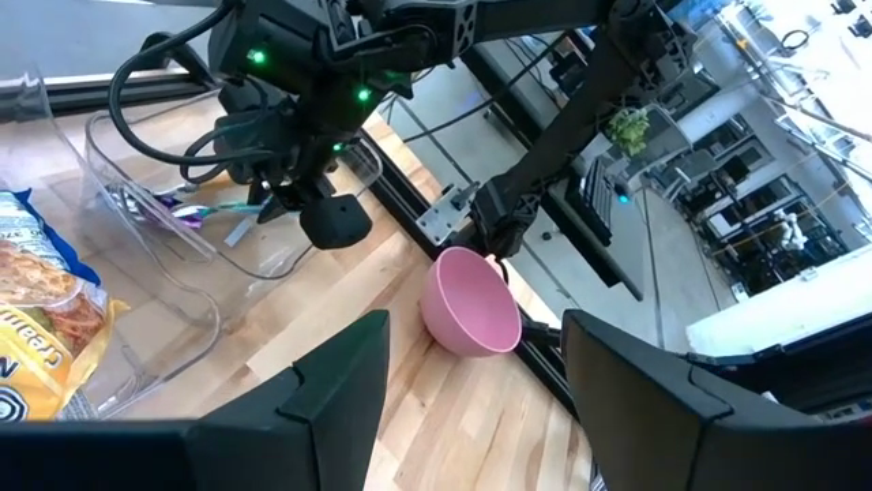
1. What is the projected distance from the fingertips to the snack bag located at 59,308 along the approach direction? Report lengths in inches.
The axial distance from the jaws to the snack bag located at 59,308 is 4.7 inches.
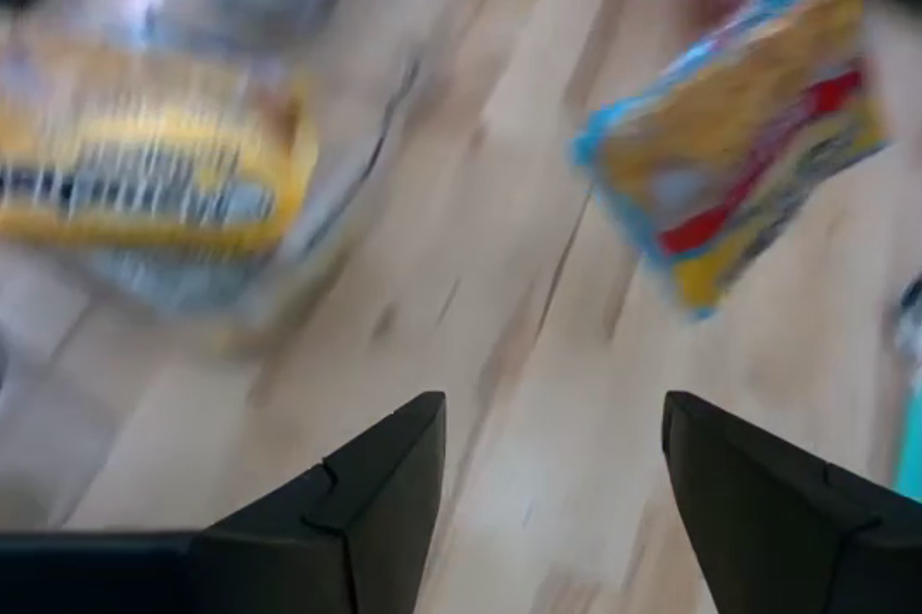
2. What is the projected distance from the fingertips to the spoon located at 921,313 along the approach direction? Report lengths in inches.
The axial distance from the jaws to the spoon located at 921,313 is 10.7 inches.
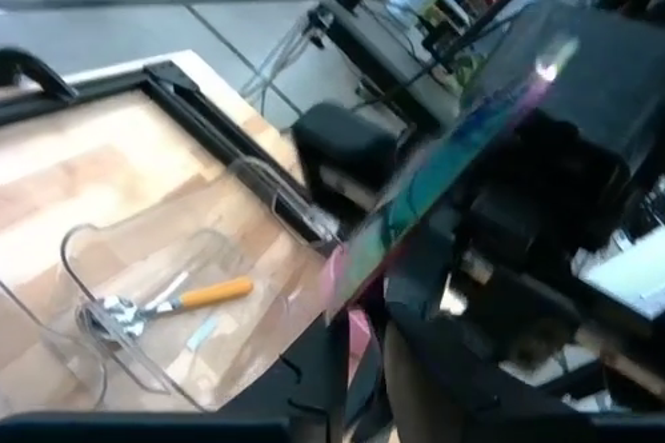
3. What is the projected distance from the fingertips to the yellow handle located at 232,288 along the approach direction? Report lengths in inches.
The axial distance from the jaws to the yellow handle located at 232,288 is 12.9 inches.
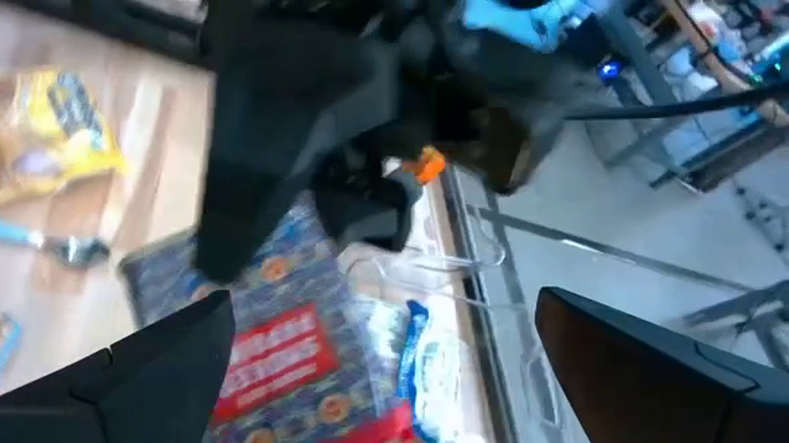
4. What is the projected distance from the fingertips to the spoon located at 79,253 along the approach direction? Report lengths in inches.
The axial distance from the jaws to the spoon located at 79,253 is 10.3 inches.
